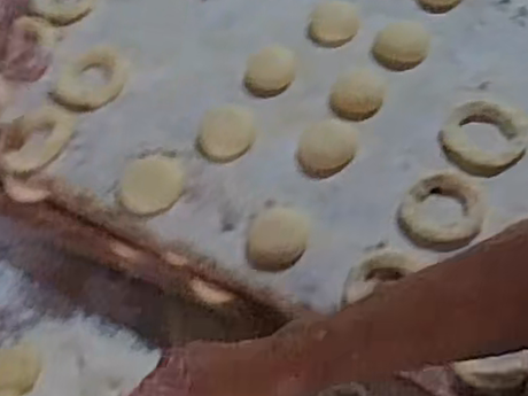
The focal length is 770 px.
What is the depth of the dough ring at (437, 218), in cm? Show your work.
Opposite edges: (397, 211), (485, 211)
Physical size ~ 7.0 cm
Size in pixels = 485 - 397 = 88 px
Distance from the camera = focal length * physical size / size in pixels = 770 * 7.0 / 88 = 61.2 cm
